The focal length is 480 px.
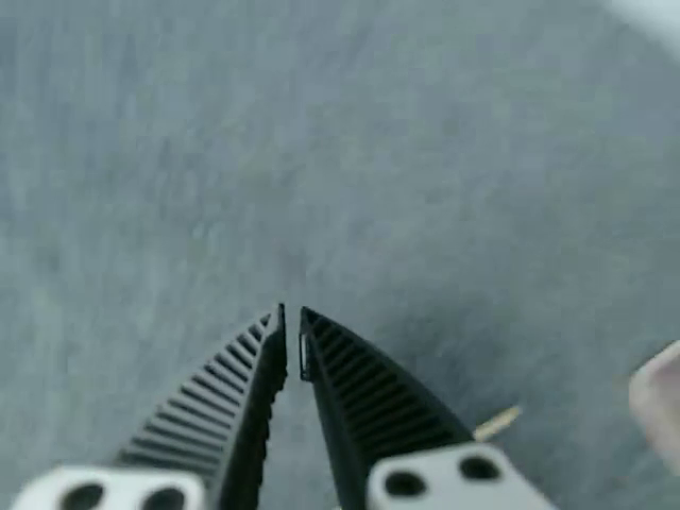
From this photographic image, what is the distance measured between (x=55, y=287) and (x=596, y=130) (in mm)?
341

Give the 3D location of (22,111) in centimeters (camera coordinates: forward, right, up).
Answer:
(27.2, -17.9, 8.2)

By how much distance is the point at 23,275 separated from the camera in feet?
0.808

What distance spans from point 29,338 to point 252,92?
0.182 meters

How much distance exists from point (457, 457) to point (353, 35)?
0.302 m

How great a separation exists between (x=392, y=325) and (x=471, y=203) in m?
0.092

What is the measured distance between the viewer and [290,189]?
0.279 m

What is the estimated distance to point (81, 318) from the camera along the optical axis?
244 millimetres

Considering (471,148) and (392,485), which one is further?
(471,148)

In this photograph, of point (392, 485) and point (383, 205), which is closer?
point (392, 485)

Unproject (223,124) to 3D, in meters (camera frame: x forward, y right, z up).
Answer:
(0.286, -0.068, 0.078)

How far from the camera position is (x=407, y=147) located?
0.977 feet

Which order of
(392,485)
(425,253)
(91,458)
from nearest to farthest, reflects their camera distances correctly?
(392,485)
(91,458)
(425,253)

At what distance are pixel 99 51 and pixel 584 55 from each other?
0.322 metres

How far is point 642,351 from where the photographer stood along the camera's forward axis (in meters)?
0.279

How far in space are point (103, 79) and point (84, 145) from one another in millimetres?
44

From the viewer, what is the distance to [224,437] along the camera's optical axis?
8.4 centimetres

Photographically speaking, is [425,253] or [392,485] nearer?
[392,485]

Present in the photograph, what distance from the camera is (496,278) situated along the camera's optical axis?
11.03 inches

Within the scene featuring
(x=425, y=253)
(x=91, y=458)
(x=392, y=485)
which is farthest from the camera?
(x=425, y=253)

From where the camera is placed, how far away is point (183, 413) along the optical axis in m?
0.089

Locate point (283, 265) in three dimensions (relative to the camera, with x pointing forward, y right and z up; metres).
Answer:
(0.265, -0.030, -0.005)

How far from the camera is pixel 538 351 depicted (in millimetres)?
271
